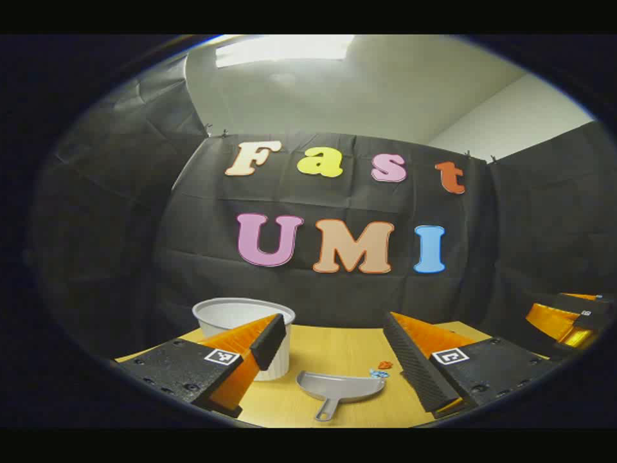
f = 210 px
How far away from the viewer does the surface at [279, 296] sit? Answer: 77.4 cm
Estimate the real-world distance between the surface at [242, 335] and the surface at [279, 296]. Answer: 72.3 cm
Depth check: is the surface at [364, 292] in front of the surface at [480, 346] from the camera's point of view? Answer: No
Where along the depth axis is the surface at [398, 299], counting from the camera? Answer: 71.7 cm
At what distance from the camera does the surface at [242, 335] appear? Answer: 9.3 cm
Please give distance of the surface at [364, 292] from the surface at [480, 346]. Answer: 73.9 cm
